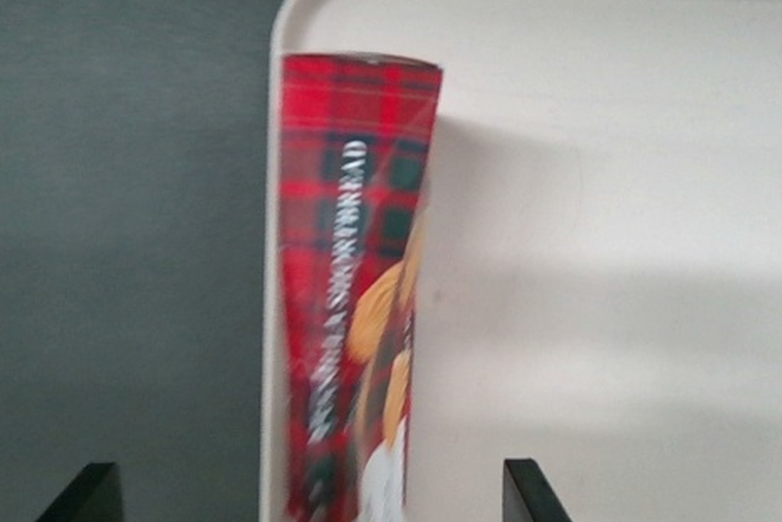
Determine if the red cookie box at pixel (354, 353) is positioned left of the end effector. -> no
